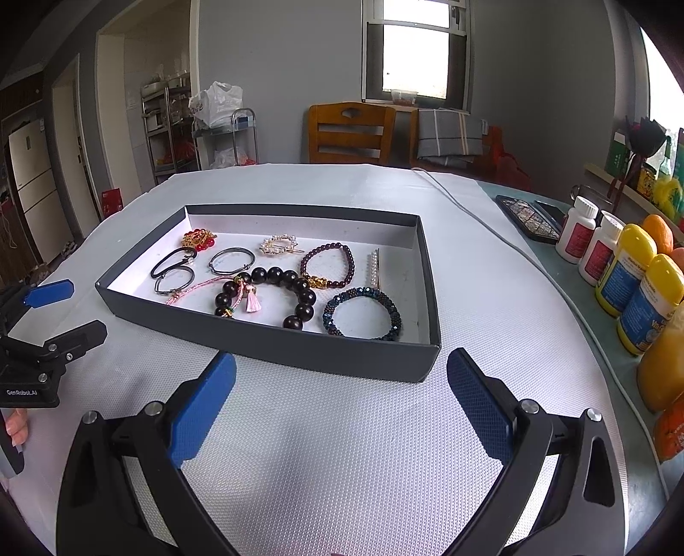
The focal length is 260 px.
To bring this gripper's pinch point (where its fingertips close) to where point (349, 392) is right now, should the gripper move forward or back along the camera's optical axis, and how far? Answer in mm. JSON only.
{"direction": "forward", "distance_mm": 26}

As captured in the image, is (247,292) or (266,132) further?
(266,132)

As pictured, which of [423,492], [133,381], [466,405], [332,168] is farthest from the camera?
[332,168]

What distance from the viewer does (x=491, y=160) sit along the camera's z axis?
0.90 meters

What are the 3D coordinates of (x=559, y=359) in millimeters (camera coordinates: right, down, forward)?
(190, 68, 160)

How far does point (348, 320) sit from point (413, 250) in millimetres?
116

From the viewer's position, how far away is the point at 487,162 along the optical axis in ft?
3.03

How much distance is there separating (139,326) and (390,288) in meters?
0.23

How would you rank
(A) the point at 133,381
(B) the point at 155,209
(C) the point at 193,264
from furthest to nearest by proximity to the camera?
(B) the point at 155,209, (C) the point at 193,264, (A) the point at 133,381

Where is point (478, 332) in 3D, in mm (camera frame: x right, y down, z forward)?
(113, 43, 190)

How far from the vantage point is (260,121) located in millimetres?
1126

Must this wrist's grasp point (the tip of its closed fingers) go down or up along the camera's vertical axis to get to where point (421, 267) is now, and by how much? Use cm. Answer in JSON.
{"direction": "up", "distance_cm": 4.7}

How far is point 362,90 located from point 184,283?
1.26 m

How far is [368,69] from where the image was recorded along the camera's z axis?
1.00 metres

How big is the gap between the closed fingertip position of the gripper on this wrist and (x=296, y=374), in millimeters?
53

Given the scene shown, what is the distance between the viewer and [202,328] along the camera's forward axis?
16.0cm

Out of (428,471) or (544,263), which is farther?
(544,263)

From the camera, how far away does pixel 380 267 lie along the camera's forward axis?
253mm

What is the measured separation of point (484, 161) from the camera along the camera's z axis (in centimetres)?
92.9

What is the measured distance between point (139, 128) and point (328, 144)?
201.8 centimetres

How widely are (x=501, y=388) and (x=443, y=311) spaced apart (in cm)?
14.6

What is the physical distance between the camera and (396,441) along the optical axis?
5.06 inches

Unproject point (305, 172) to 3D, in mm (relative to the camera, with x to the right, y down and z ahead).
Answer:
(-72, -229, 519)

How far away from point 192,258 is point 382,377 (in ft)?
0.78

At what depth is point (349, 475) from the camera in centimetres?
11.3

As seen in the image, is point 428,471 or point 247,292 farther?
point 247,292

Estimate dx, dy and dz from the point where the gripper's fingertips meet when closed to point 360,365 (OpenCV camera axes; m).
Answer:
(0.012, 0.014, 0.023)
